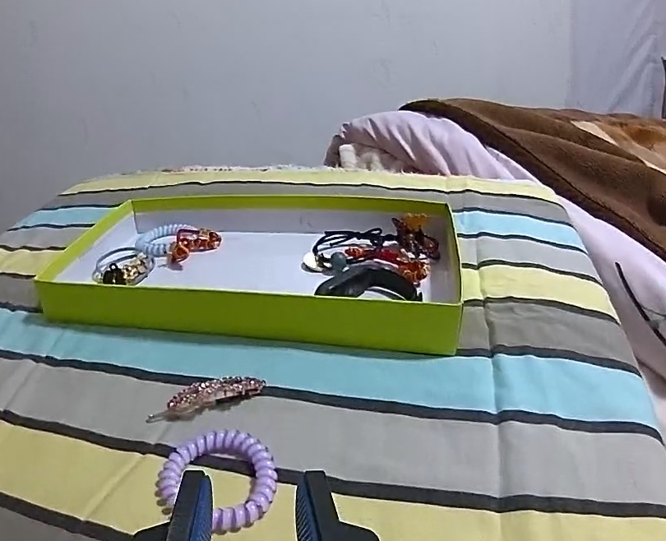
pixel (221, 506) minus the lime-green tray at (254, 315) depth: -96 millimetres
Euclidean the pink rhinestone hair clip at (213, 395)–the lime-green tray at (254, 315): 57 millimetres
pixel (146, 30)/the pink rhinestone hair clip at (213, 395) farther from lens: pixel (146, 30)
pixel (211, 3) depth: 1241 millimetres
